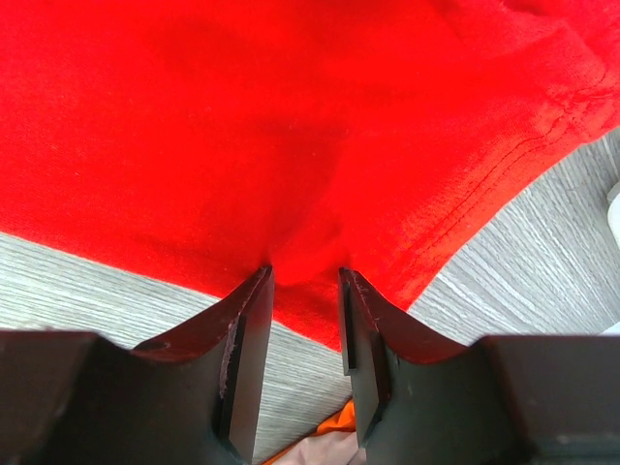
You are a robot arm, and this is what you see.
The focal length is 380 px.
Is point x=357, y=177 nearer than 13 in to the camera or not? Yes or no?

Yes.

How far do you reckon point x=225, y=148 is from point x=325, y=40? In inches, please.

Approx. 1.6 in.

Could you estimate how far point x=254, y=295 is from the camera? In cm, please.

Approx. 11.2 cm.

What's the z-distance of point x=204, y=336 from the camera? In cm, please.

Approx. 8.0 cm.

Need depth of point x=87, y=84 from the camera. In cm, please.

Approx. 9.2 cm.

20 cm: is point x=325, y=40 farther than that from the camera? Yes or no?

No.

